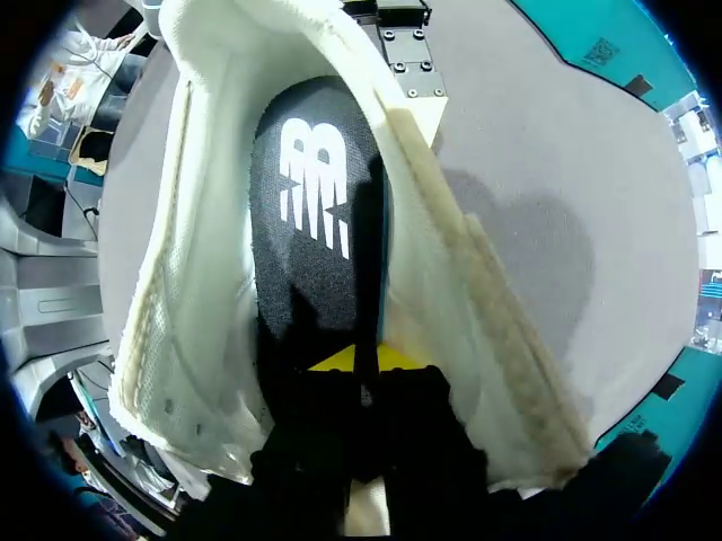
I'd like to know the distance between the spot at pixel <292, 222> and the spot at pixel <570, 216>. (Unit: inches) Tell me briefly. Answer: Close to 6.7 inches.
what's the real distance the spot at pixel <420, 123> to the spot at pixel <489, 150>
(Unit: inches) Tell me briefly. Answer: Roughly 2.7 inches.
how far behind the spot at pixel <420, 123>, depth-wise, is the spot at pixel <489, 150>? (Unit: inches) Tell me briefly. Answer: 1.6 inches, approximately.
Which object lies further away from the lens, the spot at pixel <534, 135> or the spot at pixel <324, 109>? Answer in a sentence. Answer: The spot at pixel <534, 135> is the farther one.
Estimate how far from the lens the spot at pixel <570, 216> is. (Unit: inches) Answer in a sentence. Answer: I'd estimate 4.5 inches.
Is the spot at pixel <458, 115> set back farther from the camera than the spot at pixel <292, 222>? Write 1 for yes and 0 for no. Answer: 1
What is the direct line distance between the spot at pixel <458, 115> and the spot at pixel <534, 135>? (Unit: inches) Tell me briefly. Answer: Close to 2.3 inches.
